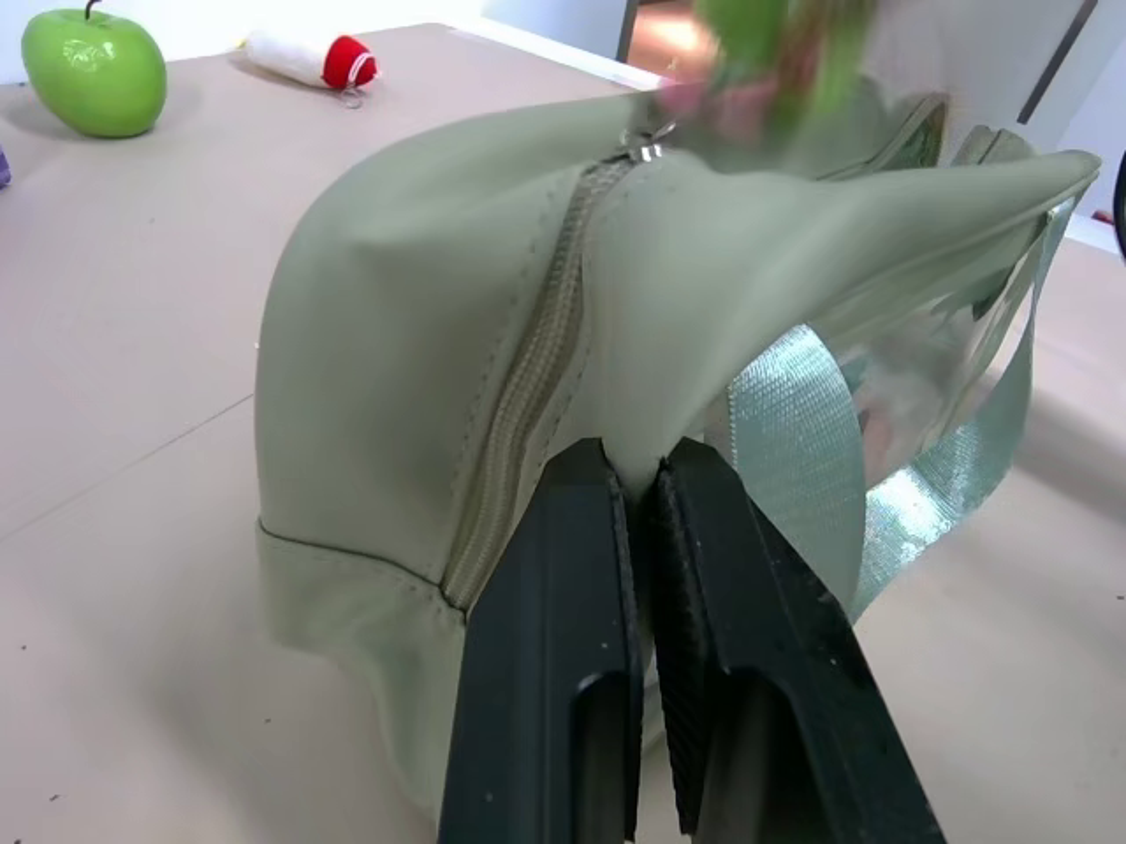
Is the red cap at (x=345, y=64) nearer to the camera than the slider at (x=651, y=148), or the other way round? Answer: the slider
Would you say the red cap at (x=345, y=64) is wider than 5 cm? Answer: nope
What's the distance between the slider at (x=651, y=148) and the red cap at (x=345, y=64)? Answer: 513 mm
